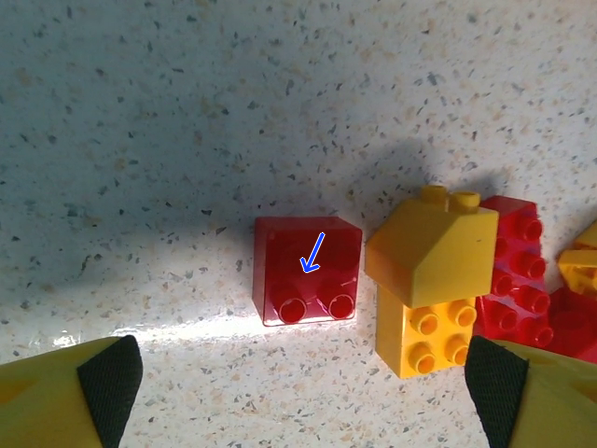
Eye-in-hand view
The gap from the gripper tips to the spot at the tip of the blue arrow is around 2.8 cm.
